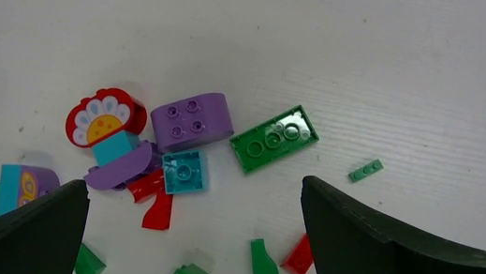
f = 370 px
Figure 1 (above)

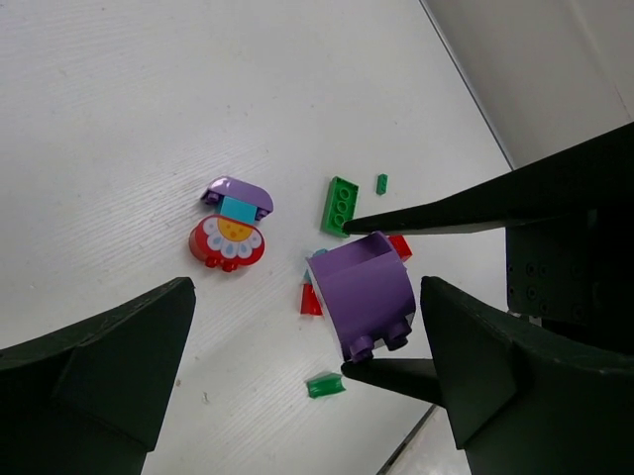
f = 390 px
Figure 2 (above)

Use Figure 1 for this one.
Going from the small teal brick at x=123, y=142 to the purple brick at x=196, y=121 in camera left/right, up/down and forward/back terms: 5.9 cm to the right, 1.6 cm up and 1.9 cm back.
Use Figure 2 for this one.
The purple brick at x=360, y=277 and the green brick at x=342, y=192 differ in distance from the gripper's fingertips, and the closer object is the purple brick.
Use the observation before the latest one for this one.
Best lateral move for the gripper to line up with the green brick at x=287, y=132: right.
